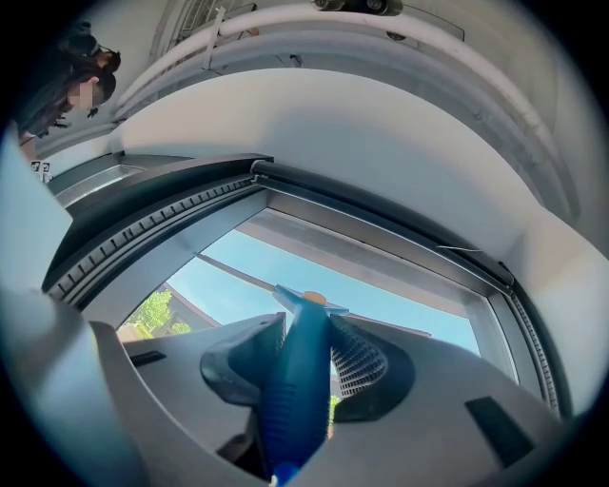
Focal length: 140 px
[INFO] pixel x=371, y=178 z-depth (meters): 0.319
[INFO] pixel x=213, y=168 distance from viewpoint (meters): 0.201
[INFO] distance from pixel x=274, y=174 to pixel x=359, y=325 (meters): 0.296
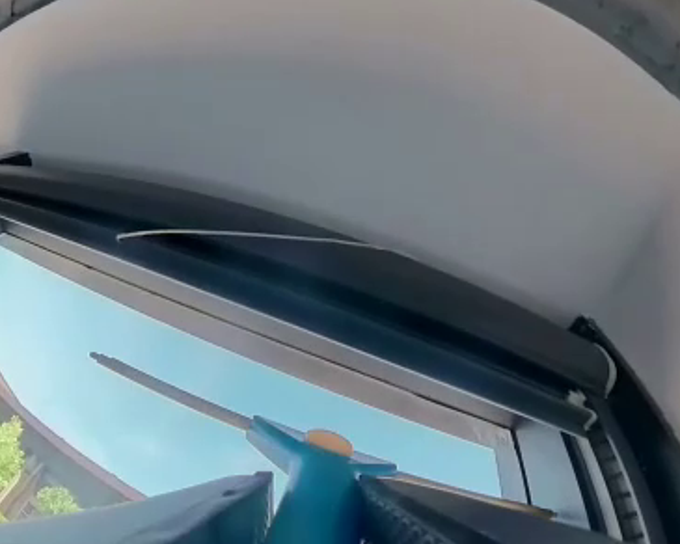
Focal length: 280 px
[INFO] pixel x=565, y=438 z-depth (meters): 0.164
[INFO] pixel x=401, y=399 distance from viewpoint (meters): 0.253
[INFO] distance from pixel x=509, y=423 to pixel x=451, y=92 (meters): 0.303
